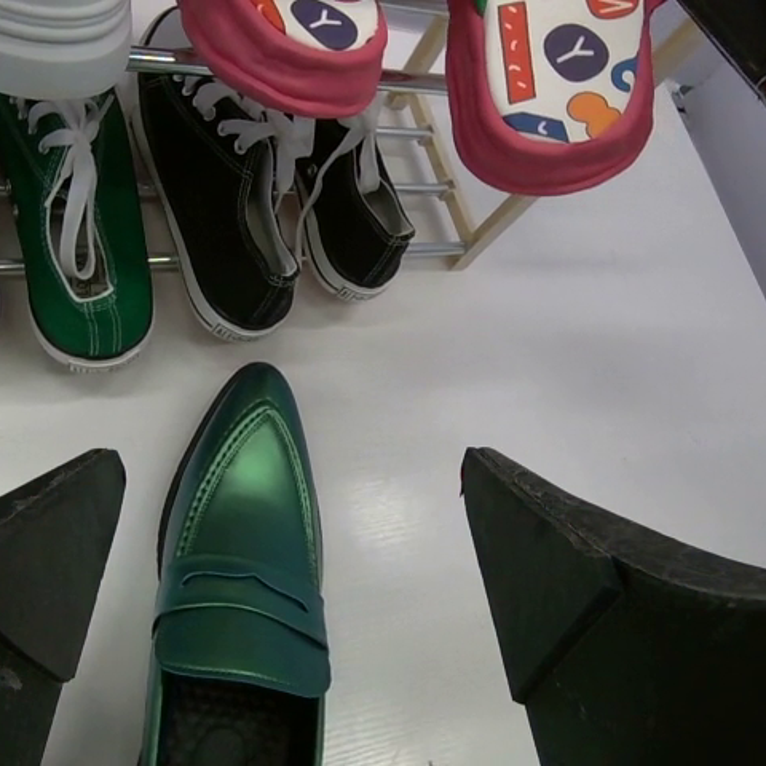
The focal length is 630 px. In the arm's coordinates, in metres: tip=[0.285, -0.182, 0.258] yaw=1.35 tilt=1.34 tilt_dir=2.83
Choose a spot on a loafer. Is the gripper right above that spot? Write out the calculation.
Loafer: pixel (240, 559)
Going straight down, the gripper lands at: (175, 573)
Error right in the picture ~ 0.031 m
Error up in the picture ~ 0.008 m
Picture right, in the arm's axes = (cos(yaw), sin(yaw)) = (cos(1.35), sin(1.35)) = (0.219, 0.976)
Picture up, in the arm's axes = (-sin(yaw), cos(yaw)) = (-0.976, 0.219)
Move = error right * picture right + error up * picture up = 0.031 * (0.219, 0.976) + 0.008 * (-0.976, 0.219) = (-0.001, 0.032) m
Goal = tip + move = (0.285, -0.182) + (-0.001, 0.032) = (0.284, -0.150) m
Length of the move = sqrt((-0.001)**2 + 0.032**2) = 0.032 m
Lined up (within 0.02 m)? 0.032 >= 0.02, so no
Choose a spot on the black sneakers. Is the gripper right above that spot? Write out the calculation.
Black sneakers: pixel (219, 192)
Going straight down, the gripper lands at: (175, 573)
Error right in the picture ~ 0.003 m
Error up in the picture ~ 0.218 m
Picture right, in the arm's axes = (cos(yaw), sin(yaw)) = (cos(1.35), sin(1.35)) = (0.219, 0.976)
Picture up, in the arm's axes = (-sin(yaw), cos(yaw)) = (-0.976, 0.219)
Move = error right * picture right + error up * picture up = 0.003 * (0.219, 0.976) + 0.218 * (-0.976, 0.219) = (-0.212, 0.051) m
Goal = tip + move = (0.285, -0.182) + (-0.212, 0.051) = (0.073, -0.131) m
Length of the move = sqrt((-0.212)**2 + 0.051**2) = 0.218 m
Lined up (within 0.02 m)? 0.218 >= 0.02, so no
